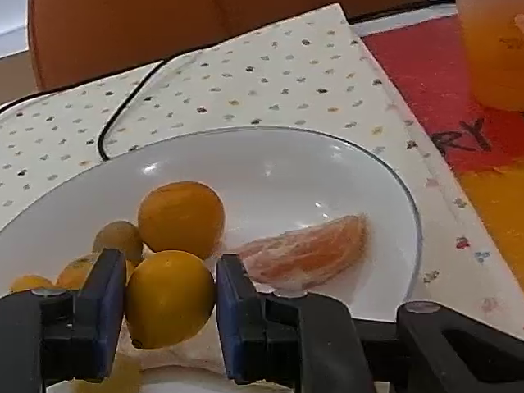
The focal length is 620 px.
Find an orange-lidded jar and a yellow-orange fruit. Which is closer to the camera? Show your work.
Orange-lidded jar: pixel (515, 11), depth: about 30.6 cm
Yellow-orange fruit: pixel (170, 297), depth: about 12.0 cm
Depths: 12.0 < 30.6
Closer: yellow-orange fruit
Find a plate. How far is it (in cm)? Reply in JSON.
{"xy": [288, 159], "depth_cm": 30.9}
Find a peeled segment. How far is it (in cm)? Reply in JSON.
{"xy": [308, 259], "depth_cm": 24.5}
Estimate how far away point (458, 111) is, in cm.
36.0
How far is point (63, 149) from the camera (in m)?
0.47
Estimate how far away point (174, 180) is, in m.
0.33
